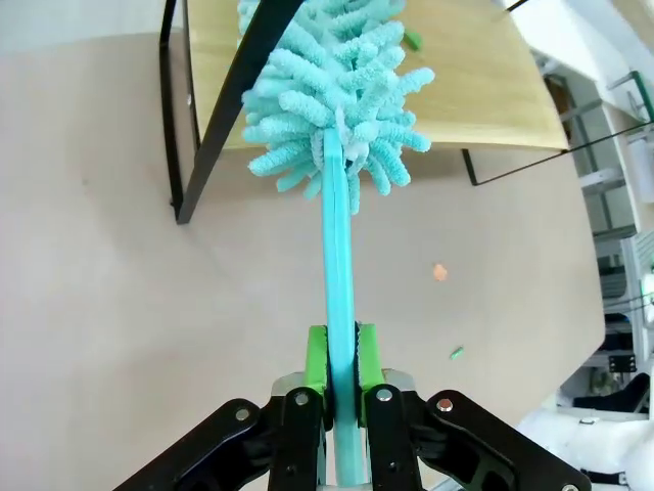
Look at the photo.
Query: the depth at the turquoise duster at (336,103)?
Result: About 11.7 cm
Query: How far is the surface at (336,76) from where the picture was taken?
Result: About 11.7 cm
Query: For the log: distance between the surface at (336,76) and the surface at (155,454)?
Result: About 33.0 cm
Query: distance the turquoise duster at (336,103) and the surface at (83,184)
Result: About 27.7 cm
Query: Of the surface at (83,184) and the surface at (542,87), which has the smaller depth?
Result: The surface at (83,184)
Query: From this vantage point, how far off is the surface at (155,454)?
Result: About 27.4 cm
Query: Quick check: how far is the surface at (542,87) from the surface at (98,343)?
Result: About 53.6 cm
